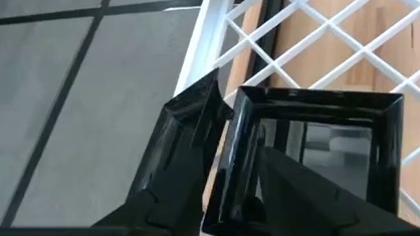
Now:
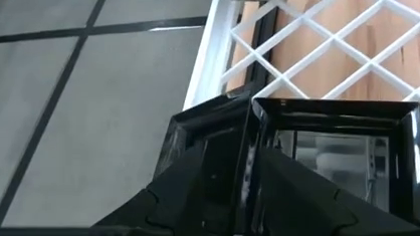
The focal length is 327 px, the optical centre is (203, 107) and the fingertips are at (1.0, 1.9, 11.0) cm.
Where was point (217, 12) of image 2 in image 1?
out of view
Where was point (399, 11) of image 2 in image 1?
out of view
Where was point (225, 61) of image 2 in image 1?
[219, 47]
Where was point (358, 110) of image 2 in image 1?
[342, 101]
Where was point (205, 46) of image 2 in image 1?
[198, 33]
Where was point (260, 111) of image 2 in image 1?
[245, 100]
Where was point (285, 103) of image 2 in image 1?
[269, 93]
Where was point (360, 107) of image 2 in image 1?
[344, 98]
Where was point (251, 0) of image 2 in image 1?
out of view
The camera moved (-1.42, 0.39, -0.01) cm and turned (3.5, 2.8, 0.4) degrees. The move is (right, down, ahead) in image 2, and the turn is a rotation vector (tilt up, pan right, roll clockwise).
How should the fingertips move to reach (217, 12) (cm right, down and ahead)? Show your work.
In image 1: out of view, so can't triangulate
Depth by eye: about 20.7 cm
Right of the camera = (x - centre x) * depth / focal length = (217 - 203) * 20.7 / 327 = 0.9 cm
Down from the camera = (y - centre y) * depth / focal length = (12 - 107) * 20.7 / 327 = -6.0 cm
Offset = (right, down, depth) - fingertips = (0.9, -6.0, 20.7) - (1.0, 1.9, 11.0) = (-0.1, -7.9, 9.7) cm
Between the fingers? no
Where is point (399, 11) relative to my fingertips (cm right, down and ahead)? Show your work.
In image 1: out of view, so can't triangulate
Depth by eye: about 17.3 cm
Right of the camera: about 10.5 cm
Down from the camera: about -5.2 cm
Offset = (right, down, depth) - fingertips = (10.5, -5.2, 17.3) - (1.0, 1.9, 11.0) = (9.5, -7.1, 6.3) cm
Between the fingers? no
